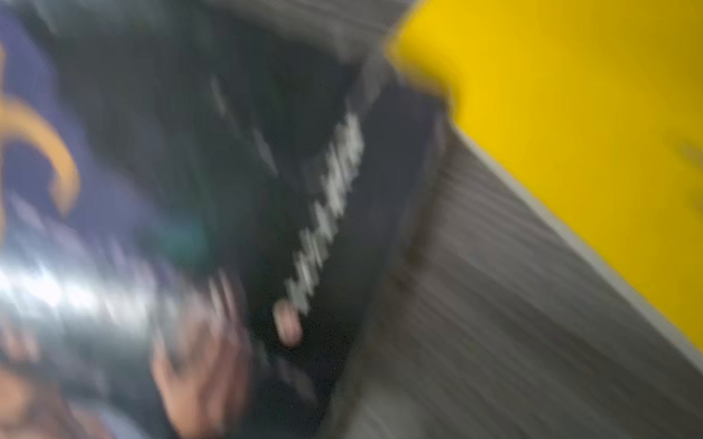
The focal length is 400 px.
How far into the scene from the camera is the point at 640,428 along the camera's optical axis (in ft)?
0.265

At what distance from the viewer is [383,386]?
0.327 feet

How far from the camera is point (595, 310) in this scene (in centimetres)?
8.7

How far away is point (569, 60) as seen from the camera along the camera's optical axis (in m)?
0.086

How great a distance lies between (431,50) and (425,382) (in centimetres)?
7.1

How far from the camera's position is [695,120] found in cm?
7.7

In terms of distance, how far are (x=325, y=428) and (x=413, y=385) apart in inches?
1.07

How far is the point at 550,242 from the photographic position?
0.092m

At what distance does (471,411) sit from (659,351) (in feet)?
0.115

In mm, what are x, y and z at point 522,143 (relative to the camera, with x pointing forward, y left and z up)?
(90, -33, 14)

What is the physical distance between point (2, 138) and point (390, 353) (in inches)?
3.59

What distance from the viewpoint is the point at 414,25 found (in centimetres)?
9.9

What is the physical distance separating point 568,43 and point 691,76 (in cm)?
1.9

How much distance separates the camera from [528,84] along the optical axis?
0.294 feet

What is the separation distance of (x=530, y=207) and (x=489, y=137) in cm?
1.6

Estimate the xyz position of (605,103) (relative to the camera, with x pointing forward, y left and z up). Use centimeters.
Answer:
(8.3, -4.4, 1.9)

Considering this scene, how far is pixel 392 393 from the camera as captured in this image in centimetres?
9.9

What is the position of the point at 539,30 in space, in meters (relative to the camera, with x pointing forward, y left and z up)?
(0.089, -0.035, 0.033)
